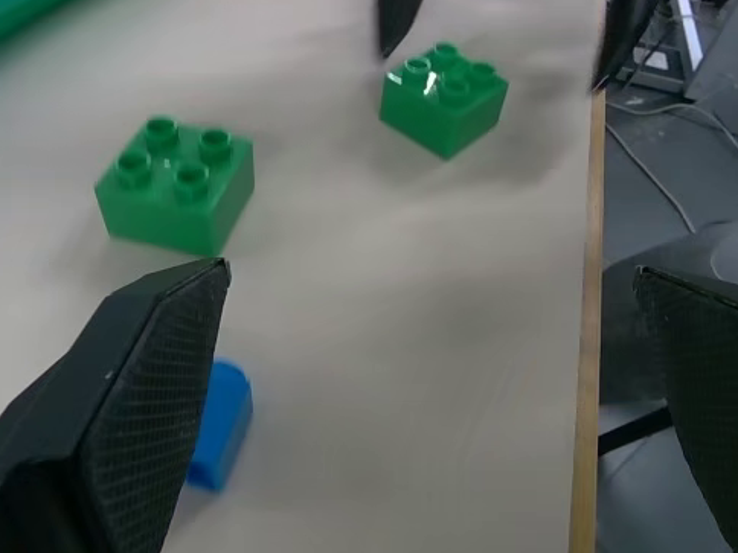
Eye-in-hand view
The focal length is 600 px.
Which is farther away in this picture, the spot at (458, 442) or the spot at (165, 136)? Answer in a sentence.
Between the spot at (458, 442) and the spot at (165, 136), the greater distance from the camera belongs to the spot at (165, 136).
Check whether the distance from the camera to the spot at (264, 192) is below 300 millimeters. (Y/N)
Y
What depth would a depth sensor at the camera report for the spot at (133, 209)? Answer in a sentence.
Seen from the camera, the spot at (133, 209) lies at a depth of 159 millimeters.
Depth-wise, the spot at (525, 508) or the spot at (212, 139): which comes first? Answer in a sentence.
Comparing how far the spot at (525, 508) and the spot at (212, 139) are from the camera, the nearer is the spot at (525, 508).
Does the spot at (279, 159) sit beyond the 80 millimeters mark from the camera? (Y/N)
Y
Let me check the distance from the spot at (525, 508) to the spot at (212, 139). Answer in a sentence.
Going straight from the spot at (525, 508) to the spot at (212, 139) covers 124 millimeters.
